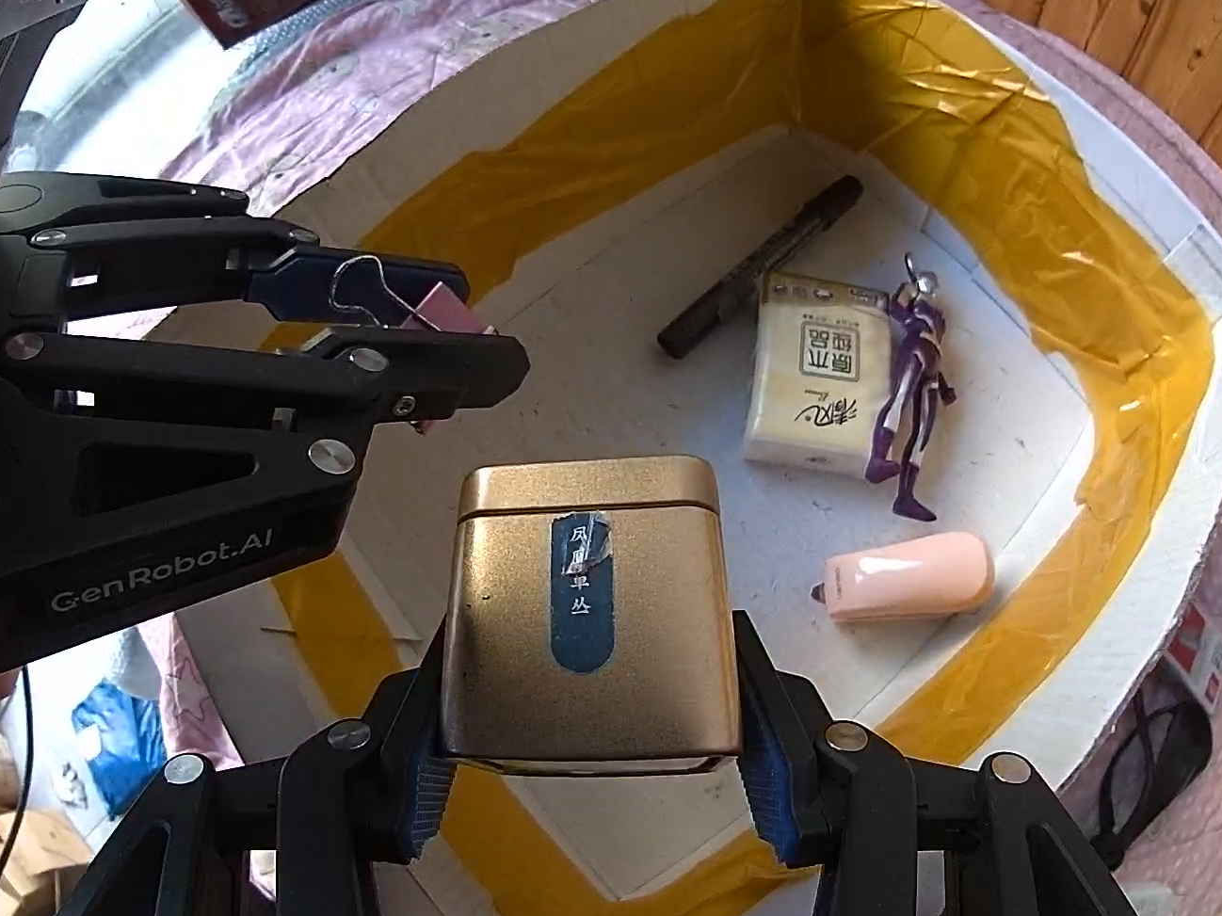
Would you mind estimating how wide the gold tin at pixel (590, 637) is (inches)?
Approximately 1.7 inches.
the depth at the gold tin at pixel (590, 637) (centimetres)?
Approximately 8.4 centimetres.
